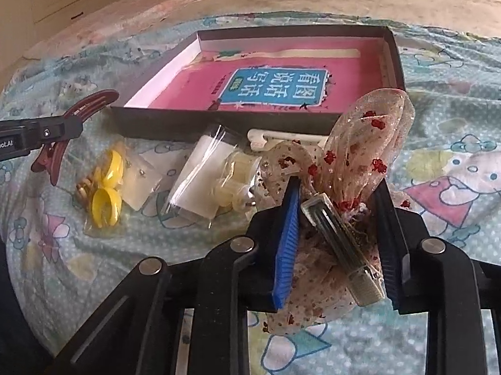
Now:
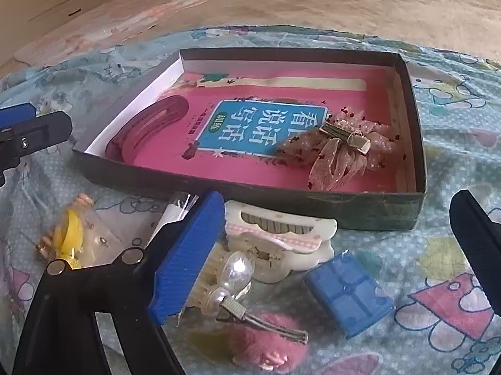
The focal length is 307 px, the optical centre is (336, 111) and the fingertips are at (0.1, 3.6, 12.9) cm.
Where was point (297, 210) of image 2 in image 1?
[308, 131]
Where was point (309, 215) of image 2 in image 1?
[317, 134]
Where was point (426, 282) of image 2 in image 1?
[412, 182]
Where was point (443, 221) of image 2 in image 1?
[425, 144]
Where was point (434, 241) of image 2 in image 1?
[417, 154]
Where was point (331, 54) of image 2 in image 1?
[329, 29]
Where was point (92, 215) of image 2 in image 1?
[132, 156]
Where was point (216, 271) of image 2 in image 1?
[245, 170]
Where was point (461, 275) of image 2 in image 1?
[440, 177]
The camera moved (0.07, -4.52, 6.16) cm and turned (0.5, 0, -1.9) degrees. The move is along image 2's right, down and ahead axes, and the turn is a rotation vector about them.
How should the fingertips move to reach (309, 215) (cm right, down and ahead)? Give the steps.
Same point in image 1: (317, 134)
Lens distortion: small
Corrected for the turn = (317, 134) rotated by (-0.5, 0, 1.9) degrees = (316, 136)
Disparity in y = 136 - 215 = -79 px
Pixels from centre = 136 - 111 = 25 px
Depth = (focal length * move down - pixels from centre * move ahead) / disparity = (307 * (-4.52) - 25 * 6.16) / (-79) = (-1387.64 - 154) / (-79) = -1541.64 / (-79) = 19.5 cm
Right of the camera ≈ -1.8 cm
Down from the camera ≈ 6.9 cm
From the fingertips = (right, down, depth) - fingertips = (-1.8, 6.9, 19.5) - (0.1, 3.6, 12.9) = (-1.9, 3.3, 6.6) cm
Between the fingers? no
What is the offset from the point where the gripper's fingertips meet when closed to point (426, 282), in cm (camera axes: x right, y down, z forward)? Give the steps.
Same point in image 1: (412, 182)
Lens distortion: too large to triangulate
Depth ≈ 15.6 cm
Right of the camera ≈ 5.4 cm
Down from the camera ≈ 10.1 cm
From the fingertips = (right, down, depth) - fingertips = (5.4, 10.1, 15.6) - (0.1, 3.6, 12.9) = (5.3, 6.5, 2.7) cm
Between the fingers? no
